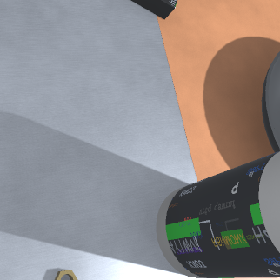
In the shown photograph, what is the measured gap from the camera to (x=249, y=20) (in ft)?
1.427

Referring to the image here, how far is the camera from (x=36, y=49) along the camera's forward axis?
0.322m

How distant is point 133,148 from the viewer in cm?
33.3

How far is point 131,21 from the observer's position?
0.370 meters

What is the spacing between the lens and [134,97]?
348 mm

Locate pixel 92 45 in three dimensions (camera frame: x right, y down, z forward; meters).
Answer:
(-0.039, -0.078, 0.345)

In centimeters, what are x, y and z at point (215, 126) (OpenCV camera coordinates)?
(6.6, -1.2, 37.5)

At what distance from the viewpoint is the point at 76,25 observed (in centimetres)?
34.4

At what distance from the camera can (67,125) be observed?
0.315 meters

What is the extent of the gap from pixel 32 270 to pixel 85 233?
0.141 feet

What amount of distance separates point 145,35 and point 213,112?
0.299 ft

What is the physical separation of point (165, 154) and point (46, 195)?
0.103m

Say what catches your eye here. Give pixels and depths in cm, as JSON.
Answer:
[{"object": "bottle", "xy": [268, 217], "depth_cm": 21.8}]

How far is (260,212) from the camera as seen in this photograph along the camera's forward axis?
0.222m
